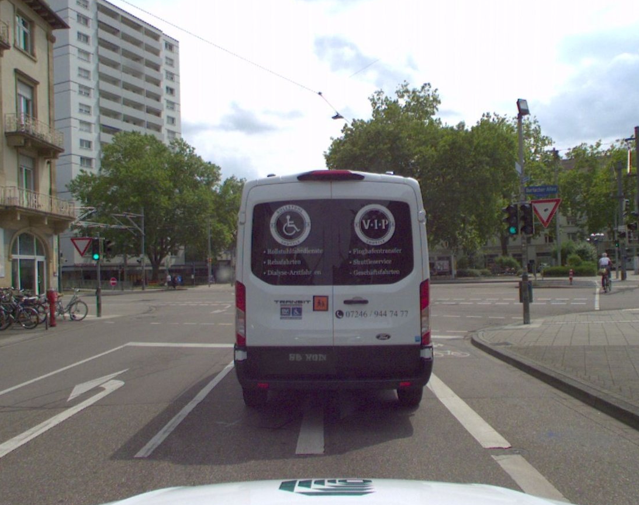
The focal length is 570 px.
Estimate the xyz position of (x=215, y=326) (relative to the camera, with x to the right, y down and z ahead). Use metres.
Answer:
(-3.10, 2.18, 16.78)

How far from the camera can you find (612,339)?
10.0 m

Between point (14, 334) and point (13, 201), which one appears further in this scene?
point (13, 201)

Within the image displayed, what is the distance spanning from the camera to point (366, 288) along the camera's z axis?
5423mm

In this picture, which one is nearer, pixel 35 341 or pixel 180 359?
pixel 180 359

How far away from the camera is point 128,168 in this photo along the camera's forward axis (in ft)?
249

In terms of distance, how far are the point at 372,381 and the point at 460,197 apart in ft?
166

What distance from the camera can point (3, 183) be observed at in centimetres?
2602

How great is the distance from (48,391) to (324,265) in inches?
188

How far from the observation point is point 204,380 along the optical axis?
8.04 meters

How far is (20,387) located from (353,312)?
223 inches

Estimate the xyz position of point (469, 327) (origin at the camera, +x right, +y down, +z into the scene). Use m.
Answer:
(3.93, 1.95, 14.90)

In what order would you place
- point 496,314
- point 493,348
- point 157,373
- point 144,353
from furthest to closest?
point 496,314, point 144,353, point 493,348, point 157,373

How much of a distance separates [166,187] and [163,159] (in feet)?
18.0

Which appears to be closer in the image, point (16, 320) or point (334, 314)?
point (334, 314)

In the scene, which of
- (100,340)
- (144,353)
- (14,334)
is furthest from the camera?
(14,334)

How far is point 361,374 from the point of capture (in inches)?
211

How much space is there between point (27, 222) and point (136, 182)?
151ft

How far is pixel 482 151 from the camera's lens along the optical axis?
5832 cm

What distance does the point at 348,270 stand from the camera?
530 cm

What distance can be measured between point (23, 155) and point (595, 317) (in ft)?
86.4

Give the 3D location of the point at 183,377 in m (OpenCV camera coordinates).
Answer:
(-2.01, 1.83, 8.32)

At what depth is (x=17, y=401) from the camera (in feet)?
23.9
